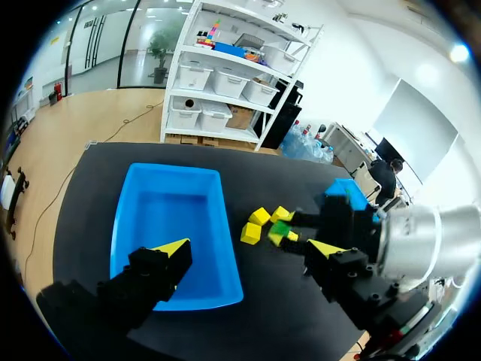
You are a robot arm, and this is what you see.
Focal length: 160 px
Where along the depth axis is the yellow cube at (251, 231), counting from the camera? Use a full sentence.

The yellow cube at (251, 231) has a depth from the camera of 0.290 meters.

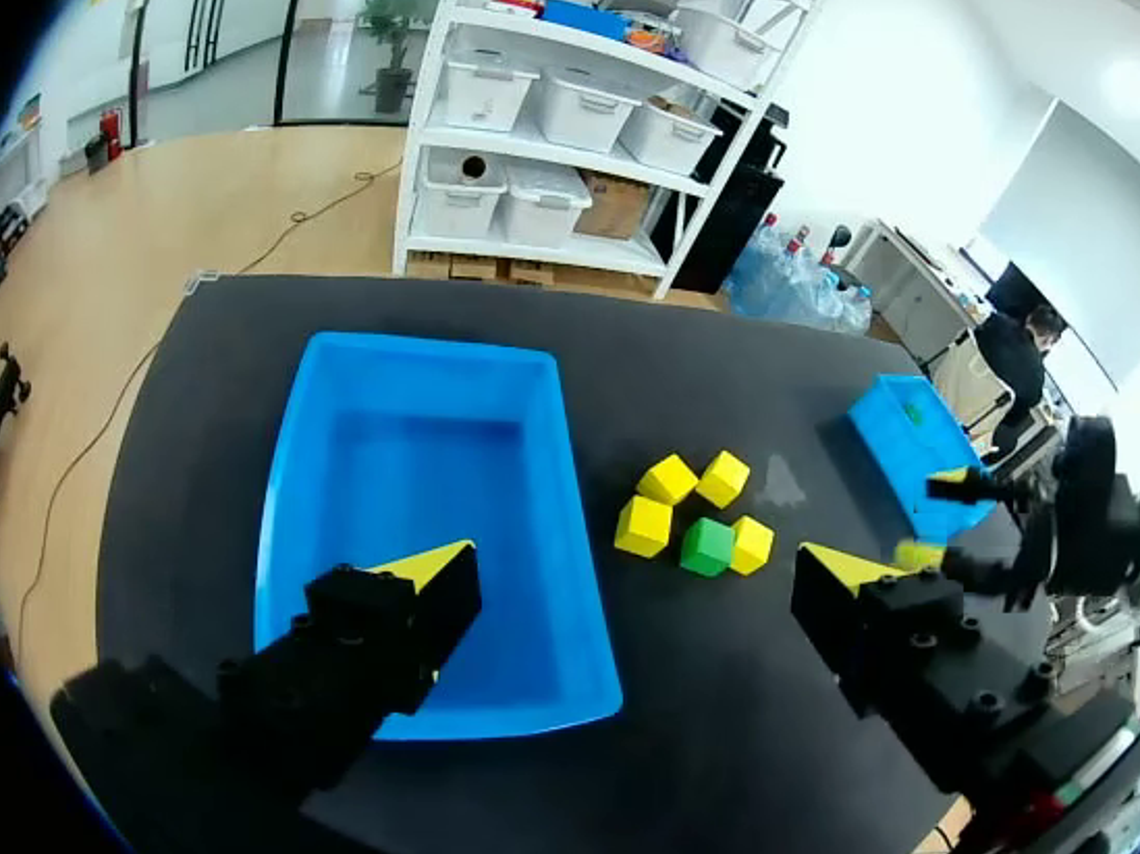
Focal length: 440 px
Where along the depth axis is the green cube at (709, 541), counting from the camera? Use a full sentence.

The green cube at (709, 541) has a depth from the camera of 0.297 meters.

